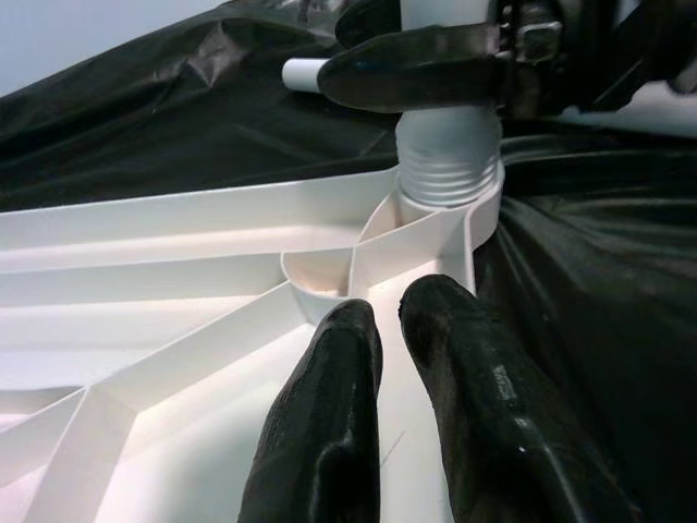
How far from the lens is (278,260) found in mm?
206

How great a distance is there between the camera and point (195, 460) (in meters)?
0.17

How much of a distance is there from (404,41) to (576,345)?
13.3 cm

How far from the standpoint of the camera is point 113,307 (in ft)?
0.78

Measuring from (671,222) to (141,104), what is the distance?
388 mm

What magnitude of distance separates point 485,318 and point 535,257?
147 millimetres

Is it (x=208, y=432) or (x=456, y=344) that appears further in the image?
(x=208, y=432)

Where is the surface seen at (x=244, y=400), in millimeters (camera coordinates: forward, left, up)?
(180, 45, -57)

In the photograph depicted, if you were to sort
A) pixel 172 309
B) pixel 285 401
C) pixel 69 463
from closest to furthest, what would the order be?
pixel 285 401 → pixel 69 463 → pixel 172 309

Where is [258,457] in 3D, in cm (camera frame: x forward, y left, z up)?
(6.3, 1.4, -2.8)

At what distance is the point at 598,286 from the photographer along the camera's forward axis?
0.19 meters

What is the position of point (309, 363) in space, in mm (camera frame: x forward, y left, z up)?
(73, 7, -17)

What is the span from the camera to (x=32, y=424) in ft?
0.57

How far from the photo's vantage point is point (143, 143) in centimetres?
34.3

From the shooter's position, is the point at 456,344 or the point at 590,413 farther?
the point at 590,413

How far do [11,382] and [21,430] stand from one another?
0.137 feet

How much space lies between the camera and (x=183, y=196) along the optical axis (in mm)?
248

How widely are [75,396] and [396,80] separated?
17.8 centimetres

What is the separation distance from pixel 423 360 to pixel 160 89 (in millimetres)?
381

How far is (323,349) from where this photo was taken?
0.07 metres

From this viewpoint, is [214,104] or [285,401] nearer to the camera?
[285,401]

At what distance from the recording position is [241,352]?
0.632 ft

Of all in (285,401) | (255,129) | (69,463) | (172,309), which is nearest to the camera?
(285,401)
